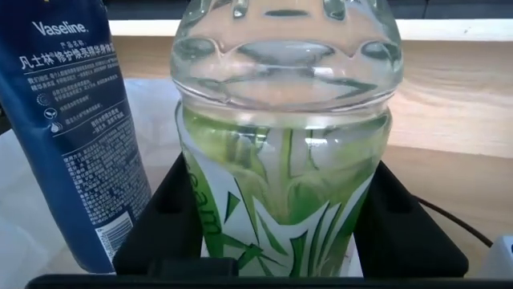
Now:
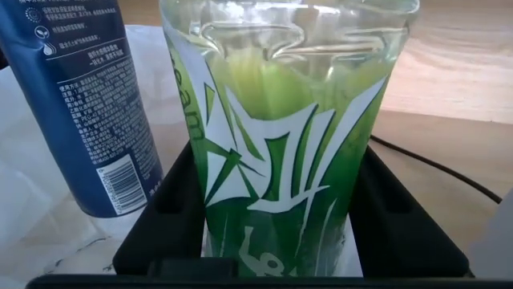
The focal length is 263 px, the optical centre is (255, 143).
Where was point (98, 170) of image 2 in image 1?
[97, 230]
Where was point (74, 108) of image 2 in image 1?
[77, 176]
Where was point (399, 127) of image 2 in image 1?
[392, 162]
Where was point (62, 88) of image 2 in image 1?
[66, 159]
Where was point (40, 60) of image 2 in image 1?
[47, 137]
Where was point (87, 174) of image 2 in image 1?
[86, 234]
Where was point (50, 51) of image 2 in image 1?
[56, 129]
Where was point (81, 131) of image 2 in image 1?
[82, 195]
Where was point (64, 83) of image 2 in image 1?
[68, 155]
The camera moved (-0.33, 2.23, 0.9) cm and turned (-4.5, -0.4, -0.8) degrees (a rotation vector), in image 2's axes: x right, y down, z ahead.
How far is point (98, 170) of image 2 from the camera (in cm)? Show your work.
Same point in image 1: (97, 230)
Lens distortion: small
Corrected for the turn = (97, 230) rotated by (4.5, 0.4, 0.8) degrees = (102, 205)
Disparity in y = 205 - 170 = 35 px
Pixels from centre = 205 - 143 = 62 px
Depth = (focal length * move down - pixels from centre * move ahead) / disparity = (263 * 2.23 - 62 * 0.9) / 35 = (586.49 - 55.8) / 35 = 530.69 / 35 = 15.2 cm
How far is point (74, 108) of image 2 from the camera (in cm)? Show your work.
Same point in image 1: (77, 176)
Lens distortion: small
Corrected for the turn = (77, 176) rotated by (4.5, 0.4, 0.8) degrees = (80, 153)
Disparity in y = 153 - 108 = 45 px
Pixels from centre = 153 - 143 = 10 px
Depth = (focal length * move down - pixels from centre * move ahead) / disparity = (263 * 2.23 - 10 * 0.9) / 45 = (586.49 - 9) / 45 = 577.49 / 45 = 12.8 cm
